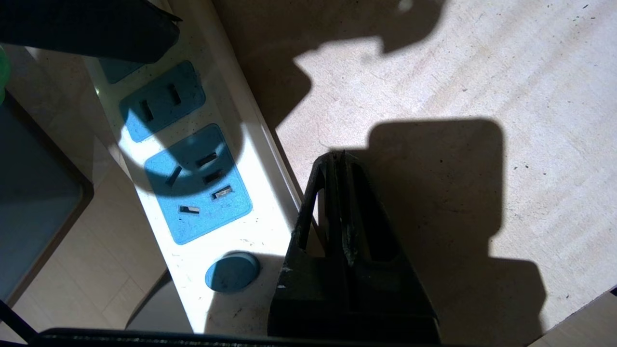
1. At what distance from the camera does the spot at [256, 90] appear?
145 mm
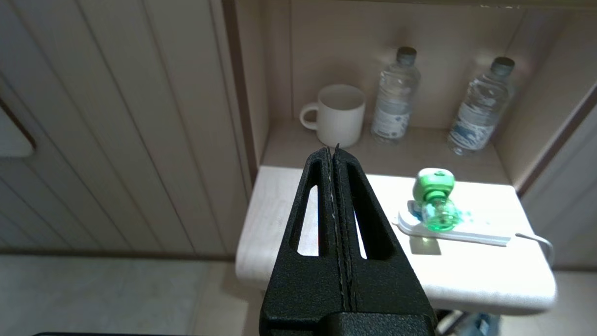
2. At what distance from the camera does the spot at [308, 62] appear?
593 mm
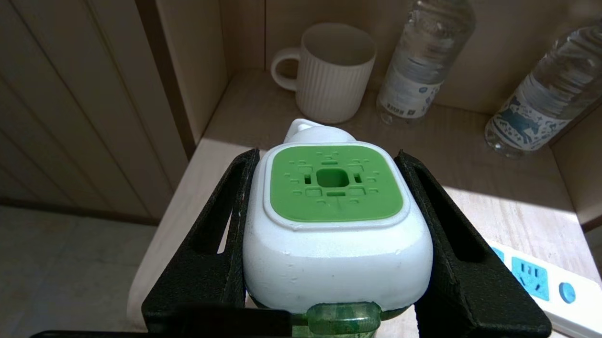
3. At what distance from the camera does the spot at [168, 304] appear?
70 mm
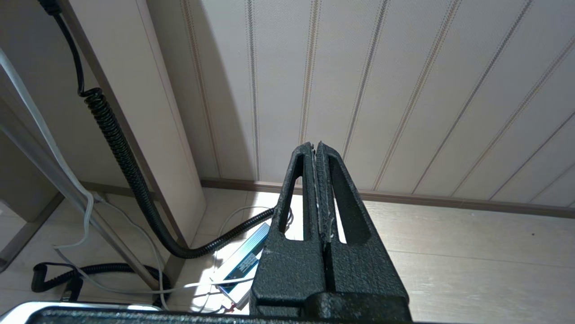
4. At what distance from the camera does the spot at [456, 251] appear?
823 mm
